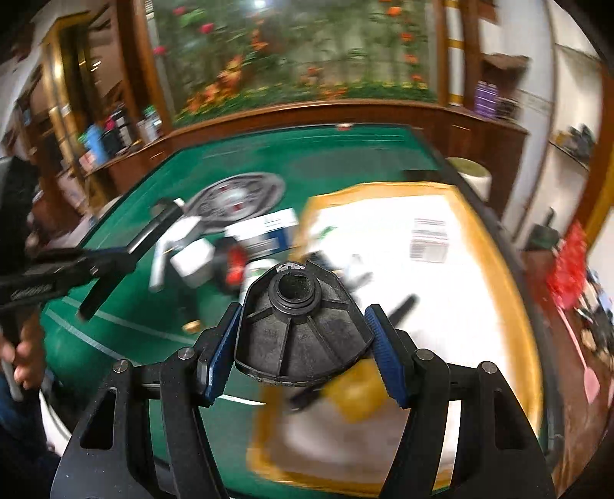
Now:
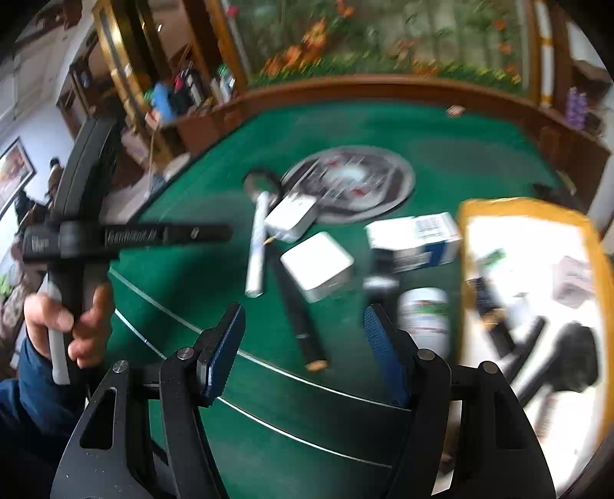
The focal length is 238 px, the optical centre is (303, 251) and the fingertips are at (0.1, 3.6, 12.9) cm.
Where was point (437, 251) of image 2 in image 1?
[280, 236]
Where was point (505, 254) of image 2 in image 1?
[337, 227]
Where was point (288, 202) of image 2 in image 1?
[182, 221]
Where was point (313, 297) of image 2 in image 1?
[194, 282]
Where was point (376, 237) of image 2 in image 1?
[232, 233]
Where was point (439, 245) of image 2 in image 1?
[279, 231]
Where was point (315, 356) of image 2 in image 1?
[189, 319]
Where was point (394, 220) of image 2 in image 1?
[249, 220]
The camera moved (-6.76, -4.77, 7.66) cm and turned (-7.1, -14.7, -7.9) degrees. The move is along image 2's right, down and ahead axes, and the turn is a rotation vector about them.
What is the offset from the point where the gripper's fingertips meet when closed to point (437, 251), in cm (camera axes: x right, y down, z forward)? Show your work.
In image 1: (280, 236)
Lens distortion: too large to triangulate
Depth ≈ 18.0 cm
Right of the camera ≈ 11.4 cm
Down from the camera ≈ 0.0 cm
Offset = (right, down, depth) - fingertips = (11.4, 0.0, 18.0) - (0.1, 3.6, 12.9) = (11.3, -3.6, 5.1) cm
Between the fingers? no
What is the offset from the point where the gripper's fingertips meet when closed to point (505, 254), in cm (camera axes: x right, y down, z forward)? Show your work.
In image 1: (337, 227)
Lens distortion: too large to triangulate
Depth ≈ 14.0 cm
Right of the camera ≈ 16.3 cm
Down from the camera ≈ 0.3 cm
Offset = (right, down, depth) - fingertips = (16.3, 0.3, 14.0) - (0.1, 3.6, 12.9) = (16.2, -3.3, 1.1) cm
Between the fingers? no
